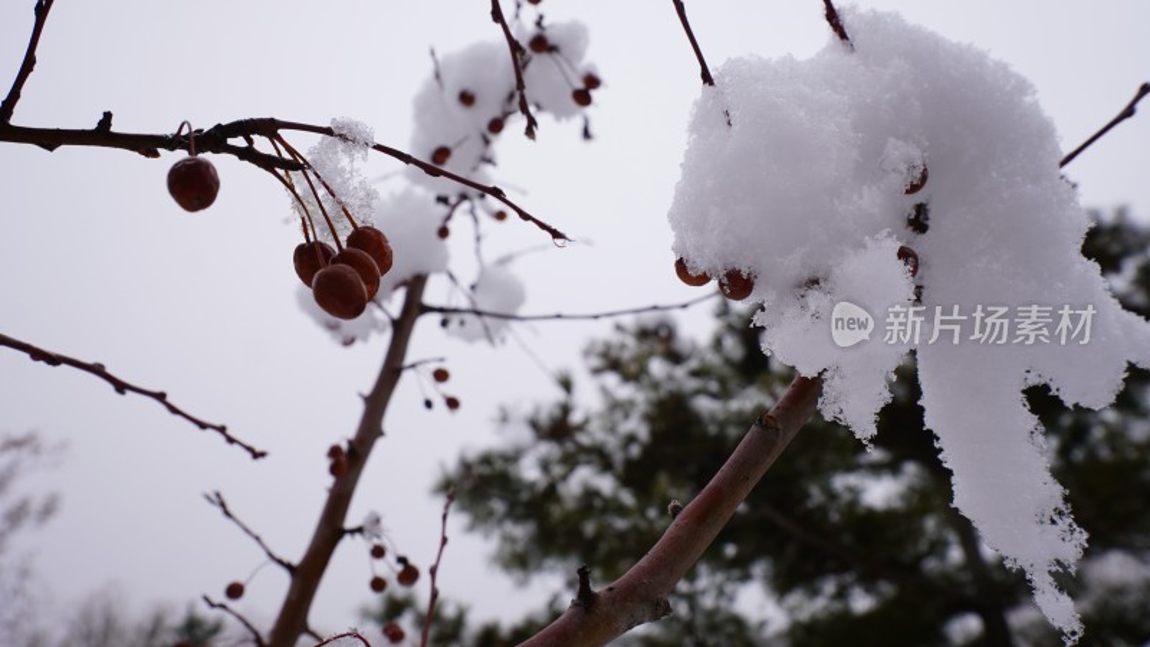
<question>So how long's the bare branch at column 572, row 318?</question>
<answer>That's around 100mm.</answer>
